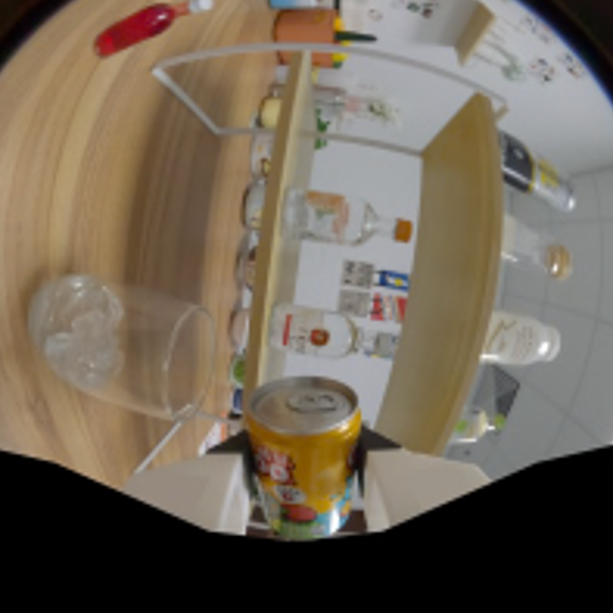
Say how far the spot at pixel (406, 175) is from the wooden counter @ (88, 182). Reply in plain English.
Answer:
About 212.4 cm apart.
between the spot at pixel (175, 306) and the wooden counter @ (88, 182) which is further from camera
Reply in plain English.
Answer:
The wooden counter @ (88, 182) is the more distant one.
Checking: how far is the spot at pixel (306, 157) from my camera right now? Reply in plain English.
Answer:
Its depth is about 27.5 cm.
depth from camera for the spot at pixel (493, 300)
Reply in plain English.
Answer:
I'd say 17.0 cm.
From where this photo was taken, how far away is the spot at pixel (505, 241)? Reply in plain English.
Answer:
The camera is 18.2 cm from the spot at pixel (505, 241).
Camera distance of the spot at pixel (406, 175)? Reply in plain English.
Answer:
That's 182.0 cm.
